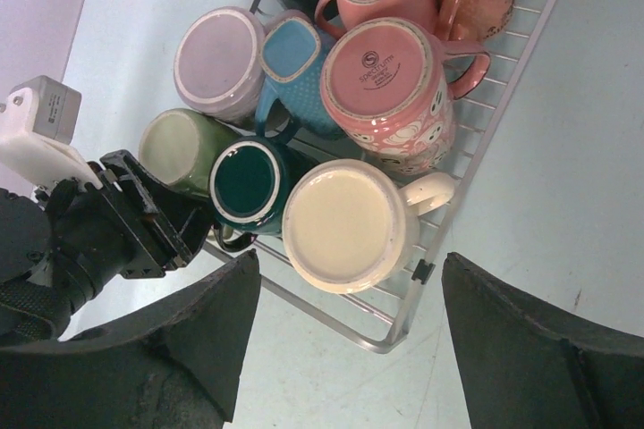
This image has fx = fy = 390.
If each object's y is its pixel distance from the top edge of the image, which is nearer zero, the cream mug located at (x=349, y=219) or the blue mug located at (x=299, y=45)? the blue mug
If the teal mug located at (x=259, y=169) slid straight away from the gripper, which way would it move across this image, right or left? left
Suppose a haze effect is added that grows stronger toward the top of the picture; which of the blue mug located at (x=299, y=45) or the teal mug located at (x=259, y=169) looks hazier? the blue mug
